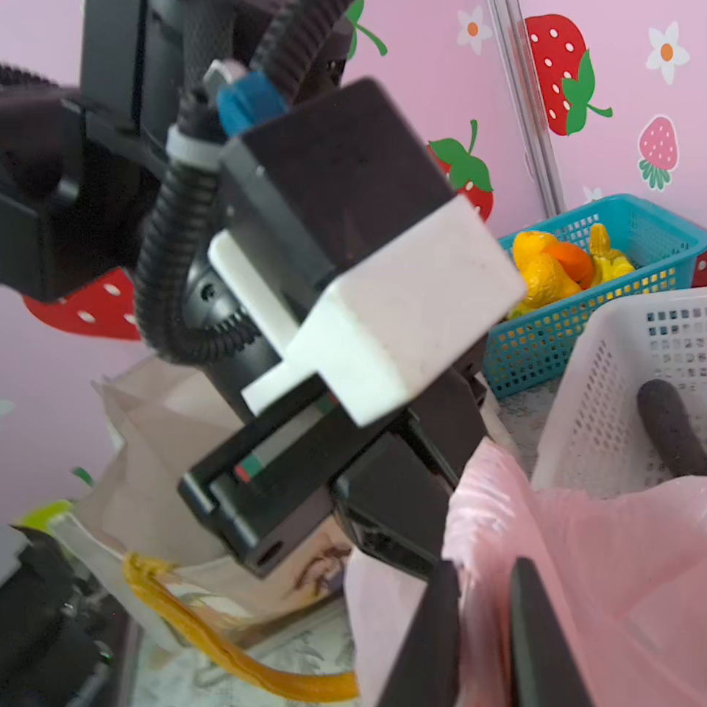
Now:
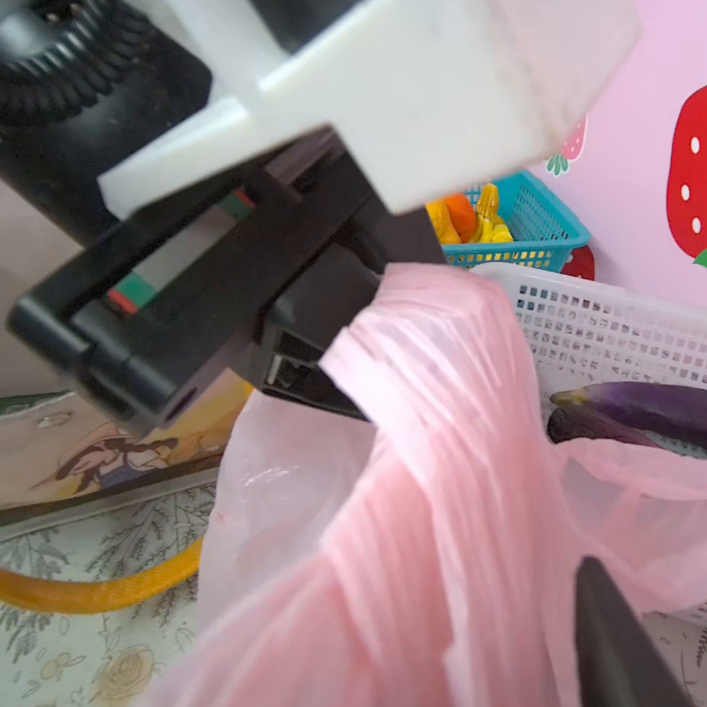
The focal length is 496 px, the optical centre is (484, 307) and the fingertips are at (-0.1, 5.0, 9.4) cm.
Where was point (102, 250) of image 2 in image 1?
[236, 438]
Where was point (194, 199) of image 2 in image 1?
[293, 402]
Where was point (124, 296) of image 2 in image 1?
[244, 470]
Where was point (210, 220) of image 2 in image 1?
[307, 414]
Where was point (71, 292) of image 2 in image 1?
[212, 468]
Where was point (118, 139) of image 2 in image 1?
[267, 360]
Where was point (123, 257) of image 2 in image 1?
[248, 442]
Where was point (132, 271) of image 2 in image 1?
[251, 452]
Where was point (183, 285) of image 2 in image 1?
[279, 463]
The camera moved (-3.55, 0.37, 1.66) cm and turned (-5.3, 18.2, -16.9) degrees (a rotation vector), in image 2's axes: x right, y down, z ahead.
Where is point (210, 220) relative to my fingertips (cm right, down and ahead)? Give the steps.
Match in image 1: (307, 414)
Lens distortion: small
Corrected for the turn = (307, 414) rotated by (5.3, -18.2, 16.9) degrees = (82, 291)
Disparity in x = 82 - 210 = -128 px
Pixels from centre = 82 - 484 = -402 px
Depth = (focal length · move right - pixels from centre · move ahead) / disparity = (496 · (-3.55) - (-402) · 1.66) / (-128) = (-1760.8 - (-667.32)) / (-128) = -1093.48 / (-128) = 8.5 cm
Right of the camera = (x - centre x) · depth / focal length = (210 - 484) · 8.5 / 496 = -4.7 cm
Down from the camera = (y - centre y) · depth / focal length = (220 - 307) · 8.5 / 496 = -1.5 cm
Offset = (right, down, depth) - fingertips = (-4.7, -1.5, 8.5) - (-0.1, 5.0, 9.4) = (-4.6, -6.5, -0.9) cm
Between the fingers? no
